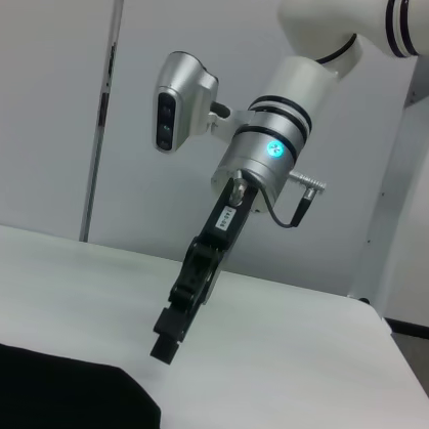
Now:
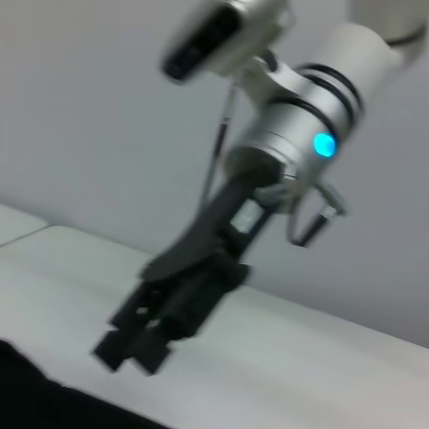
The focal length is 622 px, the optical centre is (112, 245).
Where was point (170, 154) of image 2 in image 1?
[53, 128]
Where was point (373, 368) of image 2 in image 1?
[272, 319]
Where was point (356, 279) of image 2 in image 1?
[250, 233]
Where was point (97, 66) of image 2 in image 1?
out of view
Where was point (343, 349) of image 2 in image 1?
[243, 304]
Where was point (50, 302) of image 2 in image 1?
out of view
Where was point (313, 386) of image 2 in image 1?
[216, 346]
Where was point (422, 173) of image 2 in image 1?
hidden
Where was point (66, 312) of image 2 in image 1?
out of view
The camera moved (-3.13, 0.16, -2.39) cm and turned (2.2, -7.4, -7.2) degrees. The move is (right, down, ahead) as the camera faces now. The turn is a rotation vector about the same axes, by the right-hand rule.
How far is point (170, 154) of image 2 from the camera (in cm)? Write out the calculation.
Match in image 1: (53, 128)
Lens distortion: small
Corrected for the turn = (53, 128) rotated by (-2.2, 7.4, 7.2) degrees = (147, 151)
Disparity in x = 147 - 170 = -23 px
Pixels from centre = 147 - 112 = 35 px
Depth = (focal length * move right - pixels from centre * move ahead) / disparity = (622 * (-3.13) - 35 * (-2.39)) / (-23) = (-1946.86 - (-83.65)) / (-23) = -1863.21 / (-23) = 81.0 cm
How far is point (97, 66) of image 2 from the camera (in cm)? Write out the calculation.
Match in image 1: out of view, so can't triangulate
Depth: about 82.4 cm
